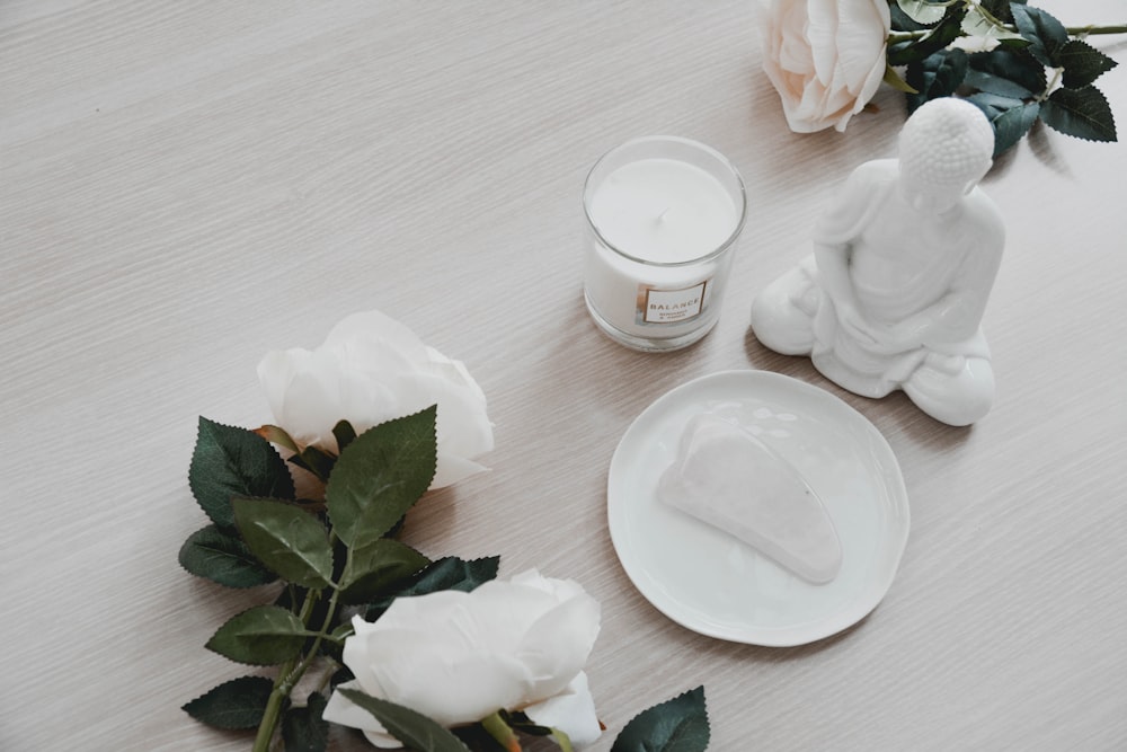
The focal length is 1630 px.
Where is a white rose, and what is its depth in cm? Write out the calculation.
Position in the image: (378, 390)
Endpoints: (260, 363), (488, 417)
Size in pixels = √((488 - 260)² + (417 - 363)²) = 234 px
Real size ≈ 9.5 cm
Depth = focal length · real size / size in pixels = 1630 · 9.5 / 234 = 66.2 cm
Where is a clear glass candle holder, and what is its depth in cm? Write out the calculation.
Position in the image: (659, 240)
Endpoints: (646, 348), (673, 136)
Size in pixels = √((673 - 646)² + (348 - 136)²) = 214 px
Real size ≈ 9.4 cm
Depth = focal length · real size / size in pixels = 1630 · 9.4 / 214 = 71.6 cm
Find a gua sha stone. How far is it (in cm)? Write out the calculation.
Position in the image: (752, 497)
Endpoints: (680, 443), (840, 567)
Size in pixels = √((840 - 680)² + (567 - 443)²) = 202 px
Real size ≈ 8.7 cm
Depth = focal length · real size / size in pixels = 1630 · 8.7 / 202 = 70.2 cm
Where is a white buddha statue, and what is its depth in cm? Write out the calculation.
Position in the image: (903, 273)
Endpoints: (862, 395), (957, 99)
Size in pixels = √((957 - 862)² + (395 - 99)²) = 311 px
Real size ≈ 13.4 cm
Depth = focal length · real size / size in pixels = 1630 · 13.4 / 311 = 70.2 cm
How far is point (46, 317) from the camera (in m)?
0.752
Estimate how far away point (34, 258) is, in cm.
76.6
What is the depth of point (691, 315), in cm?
72.4
